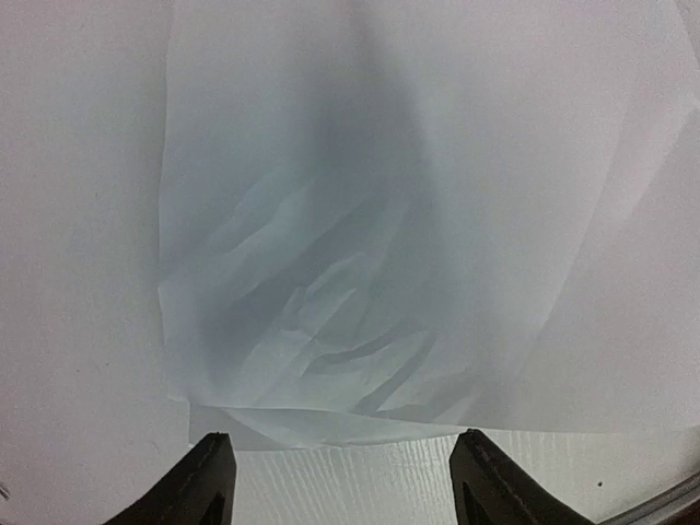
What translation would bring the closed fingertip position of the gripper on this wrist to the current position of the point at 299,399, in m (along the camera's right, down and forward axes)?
(-0.022, 0.010, 0.067)

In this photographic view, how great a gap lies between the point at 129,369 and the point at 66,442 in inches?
3.80

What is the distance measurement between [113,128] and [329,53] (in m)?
0.121

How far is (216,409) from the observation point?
0.546 ft

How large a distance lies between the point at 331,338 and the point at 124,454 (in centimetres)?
14.9

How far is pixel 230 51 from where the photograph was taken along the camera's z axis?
158 mm

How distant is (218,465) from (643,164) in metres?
0.208

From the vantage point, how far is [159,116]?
164 mm

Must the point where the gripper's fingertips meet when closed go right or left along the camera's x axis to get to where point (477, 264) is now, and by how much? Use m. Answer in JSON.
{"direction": "right", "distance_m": 0.053}

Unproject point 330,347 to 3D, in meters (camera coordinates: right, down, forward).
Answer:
(-0.005, 0.036, 0.158)

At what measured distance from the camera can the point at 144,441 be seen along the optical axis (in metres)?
0.174

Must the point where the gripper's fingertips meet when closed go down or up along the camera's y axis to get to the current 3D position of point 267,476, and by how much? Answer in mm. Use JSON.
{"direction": "down", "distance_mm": 55}

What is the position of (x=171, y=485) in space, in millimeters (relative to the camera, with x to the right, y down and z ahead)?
(-36, 47, 65)

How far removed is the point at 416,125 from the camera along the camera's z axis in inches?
5.87

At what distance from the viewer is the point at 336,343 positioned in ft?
0.516

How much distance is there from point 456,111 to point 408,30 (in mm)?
45

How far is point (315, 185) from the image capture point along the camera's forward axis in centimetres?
15.5

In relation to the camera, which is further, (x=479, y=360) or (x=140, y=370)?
(x=140, y=370)

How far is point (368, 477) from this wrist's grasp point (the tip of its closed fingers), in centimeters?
8.2

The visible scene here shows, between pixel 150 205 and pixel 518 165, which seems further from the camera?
pixel 150 205

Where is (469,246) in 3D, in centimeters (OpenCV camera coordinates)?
(5.2, -0.7, 14.8)

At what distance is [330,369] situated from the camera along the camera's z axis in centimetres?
15.8

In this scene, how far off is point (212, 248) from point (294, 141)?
2.35 inches

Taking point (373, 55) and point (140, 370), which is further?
point (140, 370)

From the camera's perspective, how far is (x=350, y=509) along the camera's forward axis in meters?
0.160
